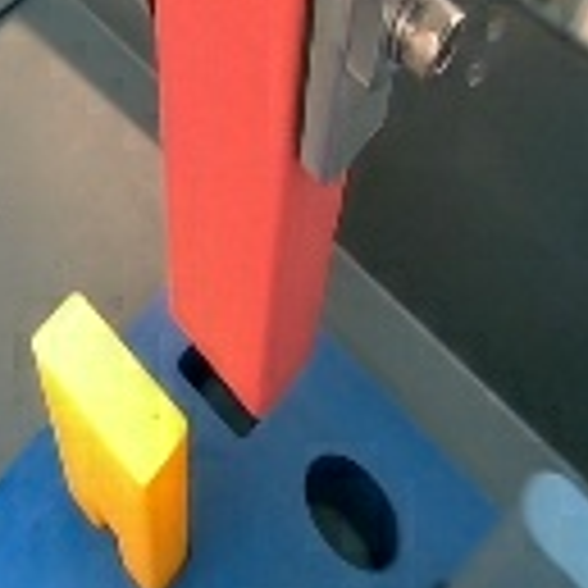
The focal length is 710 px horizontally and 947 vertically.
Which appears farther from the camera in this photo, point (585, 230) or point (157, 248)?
point (157, 248)

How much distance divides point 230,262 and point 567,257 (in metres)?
0.223

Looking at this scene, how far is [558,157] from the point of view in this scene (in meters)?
0.337

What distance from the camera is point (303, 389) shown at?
0.340m

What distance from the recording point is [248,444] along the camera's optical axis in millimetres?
327

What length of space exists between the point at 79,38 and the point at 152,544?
1.039 feet

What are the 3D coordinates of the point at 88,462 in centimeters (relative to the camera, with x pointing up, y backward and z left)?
(-4.4, -24.6, 7.1)

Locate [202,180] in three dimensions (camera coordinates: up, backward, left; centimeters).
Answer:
(2.1, -17.4, 2.3)

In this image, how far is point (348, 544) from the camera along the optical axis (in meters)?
0.365

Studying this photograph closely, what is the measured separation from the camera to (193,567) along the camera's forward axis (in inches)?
11.95

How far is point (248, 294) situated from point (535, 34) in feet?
0.636

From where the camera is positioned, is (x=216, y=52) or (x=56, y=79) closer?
(x=216, y=52)

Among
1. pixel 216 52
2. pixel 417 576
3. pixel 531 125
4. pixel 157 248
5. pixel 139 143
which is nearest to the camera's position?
pixel 216 52

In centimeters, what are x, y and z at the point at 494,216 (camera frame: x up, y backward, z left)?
(3.0, -37.0, -10.0)

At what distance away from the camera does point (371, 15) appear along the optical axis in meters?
0.111

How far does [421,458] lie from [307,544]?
0.061 meters

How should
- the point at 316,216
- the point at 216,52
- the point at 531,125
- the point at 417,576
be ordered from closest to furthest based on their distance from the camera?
the point at 216,52
the point at 316,216
the point at 417,576
the point at 531,125

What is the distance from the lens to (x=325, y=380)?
0.344 metres

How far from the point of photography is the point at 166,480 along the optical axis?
0.227 m

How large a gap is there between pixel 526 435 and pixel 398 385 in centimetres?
6.9

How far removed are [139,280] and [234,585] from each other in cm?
15.6

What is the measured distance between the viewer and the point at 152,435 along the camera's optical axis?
21.7 centimetres

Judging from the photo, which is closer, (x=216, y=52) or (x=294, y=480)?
(x=216, y=52)
